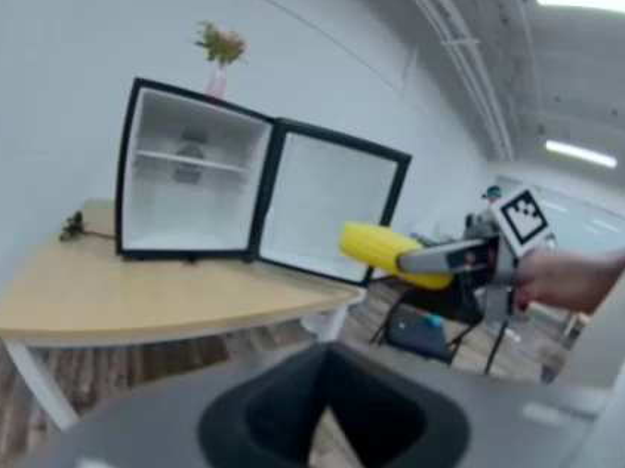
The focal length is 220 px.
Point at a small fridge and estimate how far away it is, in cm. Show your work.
Position in the image: (214, 178)
Opposite edges: (239, 258), (272, 118)
Span in the image = √((272 - 239)² + (258 - 118)²) = 144 px
Real span ≈ 46.7 cm
Distance from the camera = focal length × real span / span in the image = 220 × 46.7 / 144 = 71.3 cm
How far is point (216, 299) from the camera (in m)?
0.516
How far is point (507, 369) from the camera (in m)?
1.555
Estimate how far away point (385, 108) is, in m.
1.949
